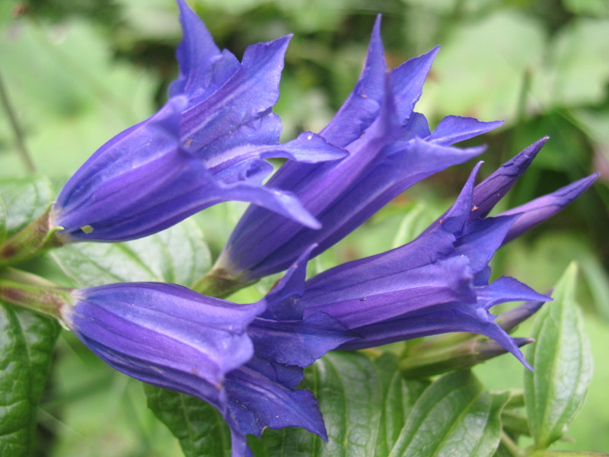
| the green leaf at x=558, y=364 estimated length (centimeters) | 2.8 |
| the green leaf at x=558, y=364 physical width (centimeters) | 0.9 |
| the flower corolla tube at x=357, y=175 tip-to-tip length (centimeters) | 4.0 |
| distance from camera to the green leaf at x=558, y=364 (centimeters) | 14.0 |
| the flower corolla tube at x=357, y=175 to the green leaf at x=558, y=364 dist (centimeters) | 4.7 |
